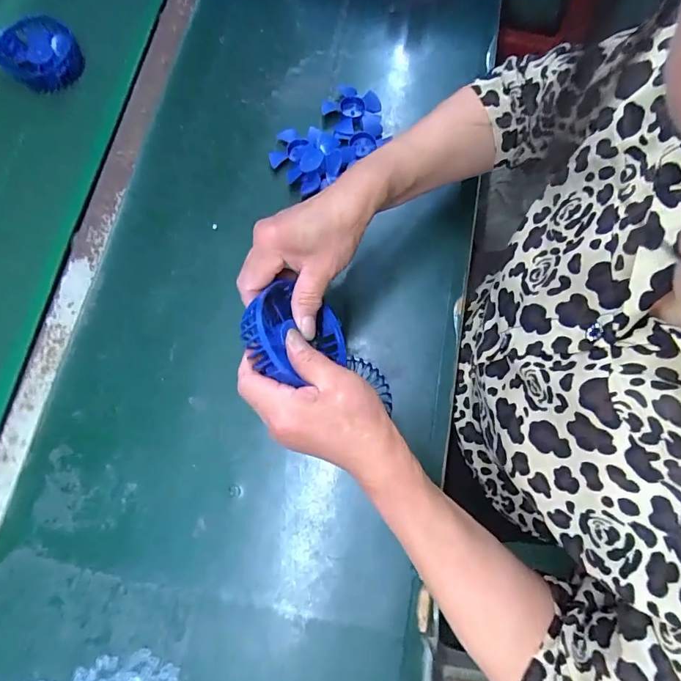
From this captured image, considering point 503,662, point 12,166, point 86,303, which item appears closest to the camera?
point 503,662

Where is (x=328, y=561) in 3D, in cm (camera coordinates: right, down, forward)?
(-1.0, 20.2, 40.0)

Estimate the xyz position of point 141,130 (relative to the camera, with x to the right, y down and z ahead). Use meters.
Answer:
(-0.234, -0.251, 0.506)

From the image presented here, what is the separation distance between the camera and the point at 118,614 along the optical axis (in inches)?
15.78

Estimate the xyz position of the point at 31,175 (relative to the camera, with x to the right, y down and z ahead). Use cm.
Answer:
(-43.1, -23.3, 61.3)

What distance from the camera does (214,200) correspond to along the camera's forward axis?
48.1 cm

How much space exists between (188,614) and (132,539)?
0.276 feet

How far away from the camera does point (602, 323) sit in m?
0.26

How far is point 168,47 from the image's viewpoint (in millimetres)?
526

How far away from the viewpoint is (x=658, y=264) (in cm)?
21.2

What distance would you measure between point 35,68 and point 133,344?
377mm

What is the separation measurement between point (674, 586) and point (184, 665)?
387 mm

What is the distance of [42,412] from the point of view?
1.474 feet

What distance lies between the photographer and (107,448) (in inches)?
17.05

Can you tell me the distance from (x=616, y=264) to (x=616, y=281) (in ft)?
0.04

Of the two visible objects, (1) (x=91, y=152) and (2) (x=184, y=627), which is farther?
(1) (x=91, y=152)

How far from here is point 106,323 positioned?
1.494 ft

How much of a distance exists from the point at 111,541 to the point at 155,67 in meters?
0.54

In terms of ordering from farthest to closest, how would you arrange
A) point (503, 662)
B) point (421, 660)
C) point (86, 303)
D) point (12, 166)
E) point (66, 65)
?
point (12, 166), point (66, 65), point (86, 303), point (421, 660), point (503, 662)

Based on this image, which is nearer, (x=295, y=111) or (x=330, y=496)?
(x=330, y=496)

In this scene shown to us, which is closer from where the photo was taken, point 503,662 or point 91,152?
point 503,662

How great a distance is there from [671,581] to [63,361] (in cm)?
52.4

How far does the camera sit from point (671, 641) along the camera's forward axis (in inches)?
8.47
